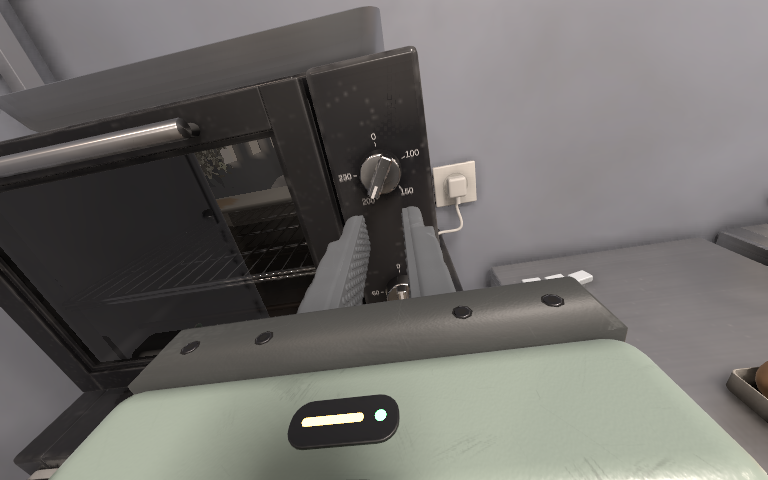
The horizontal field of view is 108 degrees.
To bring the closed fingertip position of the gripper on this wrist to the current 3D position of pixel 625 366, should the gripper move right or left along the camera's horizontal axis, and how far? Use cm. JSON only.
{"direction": "right", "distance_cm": 3.9}

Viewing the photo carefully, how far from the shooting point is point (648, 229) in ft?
2.01

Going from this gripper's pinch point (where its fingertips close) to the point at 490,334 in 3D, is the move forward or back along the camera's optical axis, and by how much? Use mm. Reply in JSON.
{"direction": "back", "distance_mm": 126}

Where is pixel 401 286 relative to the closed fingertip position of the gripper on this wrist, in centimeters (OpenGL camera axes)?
(1.4, -4.7, -5.2)

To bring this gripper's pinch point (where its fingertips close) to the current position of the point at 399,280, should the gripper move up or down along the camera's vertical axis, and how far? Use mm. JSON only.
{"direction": "down", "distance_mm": 43}

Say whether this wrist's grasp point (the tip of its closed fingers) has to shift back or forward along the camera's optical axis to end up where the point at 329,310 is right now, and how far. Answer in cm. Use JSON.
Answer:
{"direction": "back", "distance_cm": 10.8}

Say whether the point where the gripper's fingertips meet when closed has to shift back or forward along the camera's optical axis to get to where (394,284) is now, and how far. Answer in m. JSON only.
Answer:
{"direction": "forward", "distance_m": 0.059}

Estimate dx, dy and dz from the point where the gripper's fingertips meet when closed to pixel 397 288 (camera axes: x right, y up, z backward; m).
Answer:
(0.010, -0.049, -0.051)

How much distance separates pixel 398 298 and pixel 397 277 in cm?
2.2

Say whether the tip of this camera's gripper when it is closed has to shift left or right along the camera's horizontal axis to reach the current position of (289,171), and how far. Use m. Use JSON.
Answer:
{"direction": "left", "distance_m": 0.073}

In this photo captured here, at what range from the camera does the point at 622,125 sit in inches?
20.65

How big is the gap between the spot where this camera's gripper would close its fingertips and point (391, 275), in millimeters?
79

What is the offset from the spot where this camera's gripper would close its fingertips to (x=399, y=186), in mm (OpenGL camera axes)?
(11, 34, -32)

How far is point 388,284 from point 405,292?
2.5cm

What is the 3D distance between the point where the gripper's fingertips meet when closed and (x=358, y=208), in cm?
5.0

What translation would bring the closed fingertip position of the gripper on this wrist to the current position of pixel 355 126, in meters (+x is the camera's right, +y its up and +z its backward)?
(-0.021, 0.073, -0.015)

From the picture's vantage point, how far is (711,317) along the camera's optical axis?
429 mm

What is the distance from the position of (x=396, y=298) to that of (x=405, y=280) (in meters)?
0.02

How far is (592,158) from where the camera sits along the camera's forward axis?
55.1 cm

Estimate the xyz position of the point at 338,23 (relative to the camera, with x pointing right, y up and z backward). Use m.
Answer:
(-0.031, 0.149, -0.193)
